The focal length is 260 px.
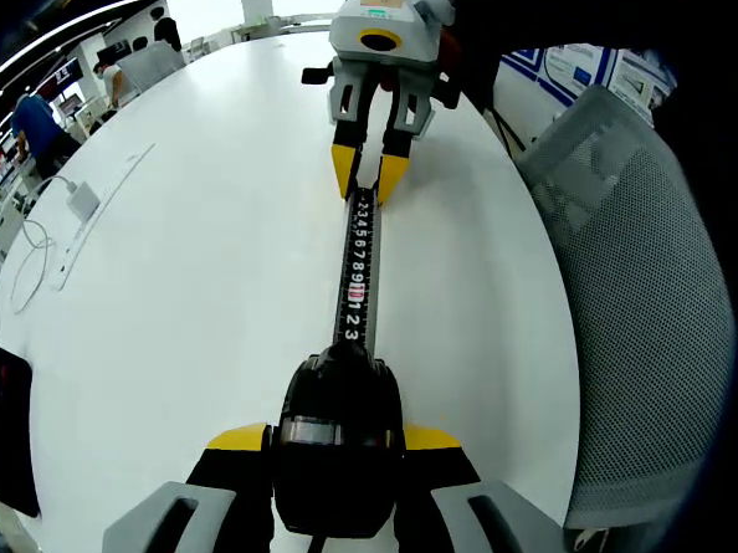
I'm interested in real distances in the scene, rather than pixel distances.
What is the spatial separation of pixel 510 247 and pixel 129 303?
0.357 metres

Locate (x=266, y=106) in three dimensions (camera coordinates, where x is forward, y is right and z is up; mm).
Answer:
(354, -163, 292)

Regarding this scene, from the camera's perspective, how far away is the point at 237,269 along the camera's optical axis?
7.49 inches

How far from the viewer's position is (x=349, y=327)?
0.169 meters

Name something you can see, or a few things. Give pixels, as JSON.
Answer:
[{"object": "grey mesh chair", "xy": [635, 292]}]

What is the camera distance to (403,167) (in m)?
0.198

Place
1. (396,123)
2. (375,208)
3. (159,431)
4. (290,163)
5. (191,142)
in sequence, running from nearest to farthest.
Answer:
(159,431) < (396,123) < (375,208) < (290,163) < (191,142)

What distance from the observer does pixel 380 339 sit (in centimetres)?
17.2

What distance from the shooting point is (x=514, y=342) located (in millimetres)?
178

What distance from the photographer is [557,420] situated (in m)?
0.147

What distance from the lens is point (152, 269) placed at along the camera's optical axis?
0.605 ft

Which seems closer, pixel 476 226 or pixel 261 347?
pixel 261 347

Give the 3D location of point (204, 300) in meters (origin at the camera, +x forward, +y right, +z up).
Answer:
(0.175, -0.126, -0.016)

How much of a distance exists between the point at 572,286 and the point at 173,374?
375mm

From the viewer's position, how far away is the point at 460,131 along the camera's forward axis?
338 millimetres

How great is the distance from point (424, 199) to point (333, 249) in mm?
104

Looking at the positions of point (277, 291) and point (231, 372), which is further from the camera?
point (277, 291)

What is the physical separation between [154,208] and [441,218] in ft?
1.028
